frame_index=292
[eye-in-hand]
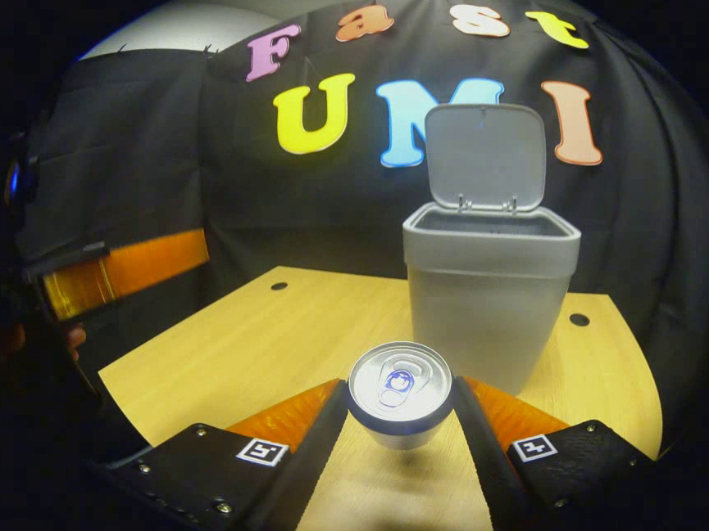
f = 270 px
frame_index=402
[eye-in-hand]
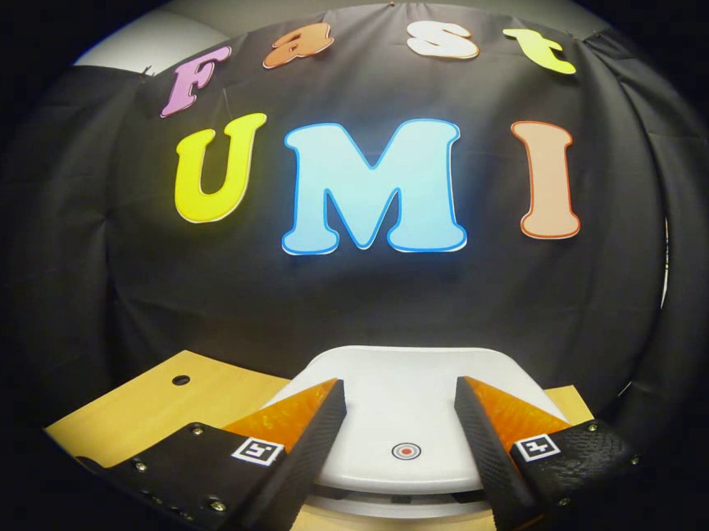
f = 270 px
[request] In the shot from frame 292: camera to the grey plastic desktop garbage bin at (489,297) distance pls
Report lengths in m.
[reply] 0.239 m
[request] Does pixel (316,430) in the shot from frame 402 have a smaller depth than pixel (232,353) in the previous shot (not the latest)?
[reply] yes
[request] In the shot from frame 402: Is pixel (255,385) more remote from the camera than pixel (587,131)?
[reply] yes
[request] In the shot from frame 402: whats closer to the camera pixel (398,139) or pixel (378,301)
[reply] pixel (398,139)
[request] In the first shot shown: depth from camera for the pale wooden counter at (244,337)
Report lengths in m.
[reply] 0.538 m
